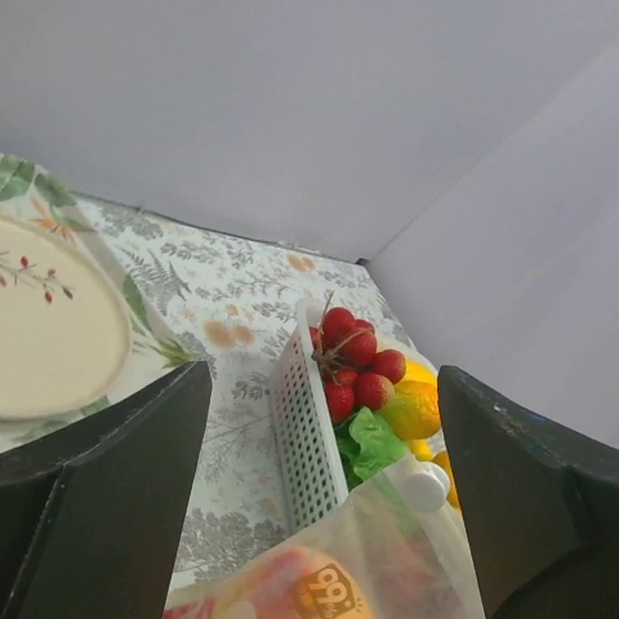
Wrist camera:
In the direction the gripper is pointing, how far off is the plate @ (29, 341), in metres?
About 0.149 m.
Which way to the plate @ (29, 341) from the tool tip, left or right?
Left.
